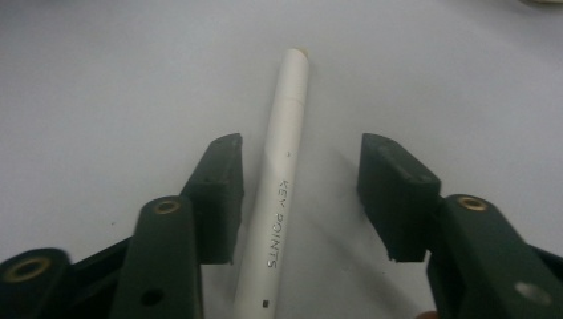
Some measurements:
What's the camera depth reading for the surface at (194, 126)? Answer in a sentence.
Seen from the camera, the surface at (194, 126) lies at a depth of 11.6 centimeters.
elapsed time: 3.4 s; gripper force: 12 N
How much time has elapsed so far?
3.4 seconds
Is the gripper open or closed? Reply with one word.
Open
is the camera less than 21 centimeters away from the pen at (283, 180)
Yes.
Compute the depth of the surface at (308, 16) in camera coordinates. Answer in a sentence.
The surface at (308, 16) has a depth from the camera of 14.5 centimeters.
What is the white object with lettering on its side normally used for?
It looks like a pen, which is normally used for writing or drawing.
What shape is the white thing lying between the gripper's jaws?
It is a long, thin cylinder with a rounded end.
